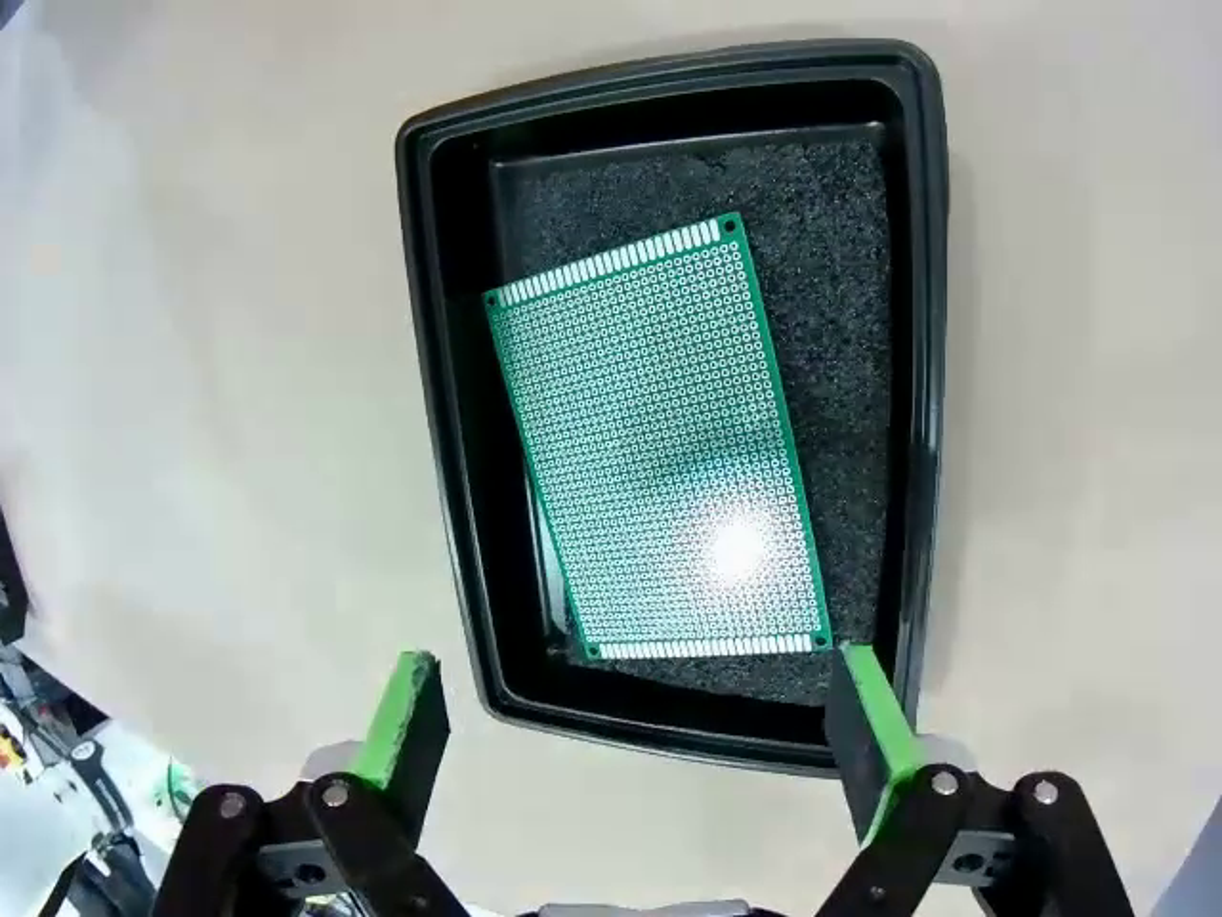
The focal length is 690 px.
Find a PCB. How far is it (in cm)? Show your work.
Position in the image: (659, 446)
Edge pixels: (610, 252), (711, 656)
Size in pixels = √((711 − 610)² + (656 − 252)²) = 416 px
Physical size ≈ 12.1 cm
Depth = focal length × physical size / size in pixels = 690 × 12.1 / 416 = 20.1 cm
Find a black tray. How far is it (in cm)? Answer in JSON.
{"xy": [436, 383], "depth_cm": 18.7}
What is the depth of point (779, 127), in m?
0.153
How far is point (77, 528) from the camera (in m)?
0.382
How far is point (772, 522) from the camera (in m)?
0.182
